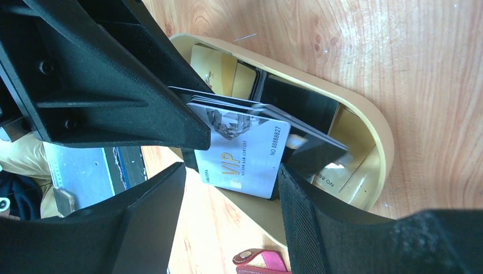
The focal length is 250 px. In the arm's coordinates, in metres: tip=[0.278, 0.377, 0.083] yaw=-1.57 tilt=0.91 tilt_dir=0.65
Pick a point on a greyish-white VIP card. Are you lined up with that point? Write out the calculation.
Greyish-white VIP card: pixel (238, 164)
Where the gripper would land, going straight down: (229, 167)
Offset right in the picture ≈ 0.006 m
Offset up in the picture ≈ 0.003 m
Picture right, in the arm's axes = (cos(yaw), sin(yaw)) = (cos(-1.57), sin(-1.57)) = (0.001, -1.000)
Picture up, in the arm's axes = (-sin(yaw), cos(yaw)) = (1.000, 0.001)
Move = offset right × picture right + offset up × picture up = 0.006 × (0.001, -1.000) + 0.003 × (1.000, 0.001) = (0.003, -0.006) m
Target = tip + move = (0.278, 0.377) + (0.003, -0.006) = (0.281, 0.371) m
Length of the move = √(0.003² + (-0.006)²) = 0.007 m
Lined up (within 0.02 m)? 0.007 < 0.02, so yes
